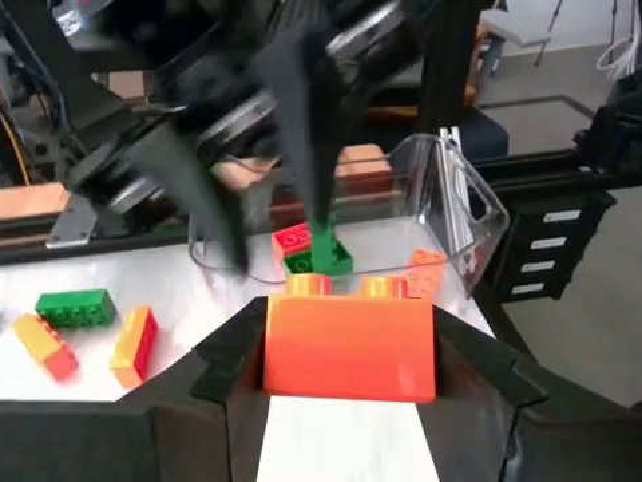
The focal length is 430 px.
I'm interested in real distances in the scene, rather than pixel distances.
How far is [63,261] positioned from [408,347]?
505mm

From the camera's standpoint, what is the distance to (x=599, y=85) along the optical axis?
2642 millimetres

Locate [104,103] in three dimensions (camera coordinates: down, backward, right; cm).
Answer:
(-13.2, -39.9, -20.7)

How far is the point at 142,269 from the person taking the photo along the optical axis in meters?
0.466

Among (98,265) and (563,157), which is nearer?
(98,265)

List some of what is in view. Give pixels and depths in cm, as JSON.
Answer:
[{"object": "long orange brick", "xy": [349, 344], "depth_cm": 8.0}]

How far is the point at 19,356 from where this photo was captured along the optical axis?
0.378m

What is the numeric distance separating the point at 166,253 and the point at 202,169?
324 millimetres

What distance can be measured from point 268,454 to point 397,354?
277mm

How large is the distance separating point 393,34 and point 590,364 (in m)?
1.370

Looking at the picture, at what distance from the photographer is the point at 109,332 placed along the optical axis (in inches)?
15.73

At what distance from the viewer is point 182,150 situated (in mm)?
189

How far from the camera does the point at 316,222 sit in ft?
0.522

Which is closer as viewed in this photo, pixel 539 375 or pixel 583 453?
pixel 583 453

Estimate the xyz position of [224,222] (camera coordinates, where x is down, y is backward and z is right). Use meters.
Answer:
(-0.007, -0.173, -0.040)

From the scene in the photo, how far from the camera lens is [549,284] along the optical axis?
24.60 inches

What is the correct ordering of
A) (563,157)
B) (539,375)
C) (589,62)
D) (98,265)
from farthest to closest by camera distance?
(589,62)
(563,157)
(98,265)
(539,375)

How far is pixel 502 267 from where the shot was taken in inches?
23.07
